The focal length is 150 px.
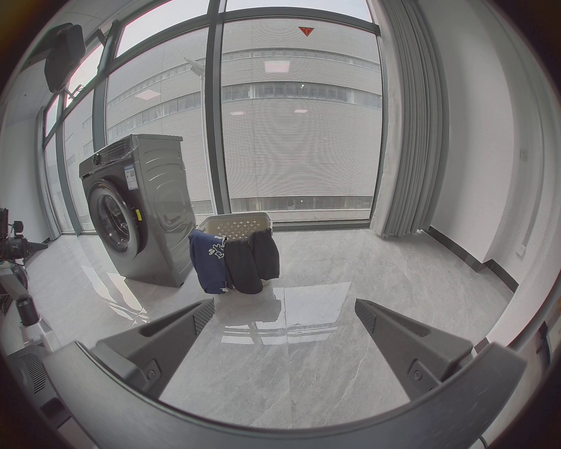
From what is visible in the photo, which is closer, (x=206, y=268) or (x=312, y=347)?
(x=312, y=347)

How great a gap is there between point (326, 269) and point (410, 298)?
0.543 metres

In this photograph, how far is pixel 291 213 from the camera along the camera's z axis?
1439 millimetres

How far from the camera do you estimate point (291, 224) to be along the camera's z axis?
141.6cm

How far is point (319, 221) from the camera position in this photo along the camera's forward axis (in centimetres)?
147.4

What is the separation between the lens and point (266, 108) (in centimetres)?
103.7

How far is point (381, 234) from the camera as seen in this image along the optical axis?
3.934 ft

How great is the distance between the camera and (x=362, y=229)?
140.7cm

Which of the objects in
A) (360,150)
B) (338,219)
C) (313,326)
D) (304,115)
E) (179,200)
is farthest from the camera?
(338,219)

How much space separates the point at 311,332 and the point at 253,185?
1162 mm

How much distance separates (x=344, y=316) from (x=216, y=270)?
63.2 cm

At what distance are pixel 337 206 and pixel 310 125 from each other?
2.559 ft

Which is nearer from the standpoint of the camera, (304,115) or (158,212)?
(158,212)

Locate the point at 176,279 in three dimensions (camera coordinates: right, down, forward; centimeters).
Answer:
(-59.6, 31.8, 73.4)

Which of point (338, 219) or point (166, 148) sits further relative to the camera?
point (338, 219)

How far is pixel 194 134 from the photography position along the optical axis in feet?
3.457

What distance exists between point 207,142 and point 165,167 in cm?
46.4

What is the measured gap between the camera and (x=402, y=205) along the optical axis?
3.571 feet

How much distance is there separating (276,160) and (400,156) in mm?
1009

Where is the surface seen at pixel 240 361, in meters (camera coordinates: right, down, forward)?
(-0.155, 0.523, 0.445)

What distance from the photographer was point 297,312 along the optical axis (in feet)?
2.154

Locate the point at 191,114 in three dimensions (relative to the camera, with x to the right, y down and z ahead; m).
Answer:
(-0.737, -0.912, 0.975)

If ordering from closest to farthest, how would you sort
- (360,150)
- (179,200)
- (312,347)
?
(312,347) → (179,200) → (360,150)
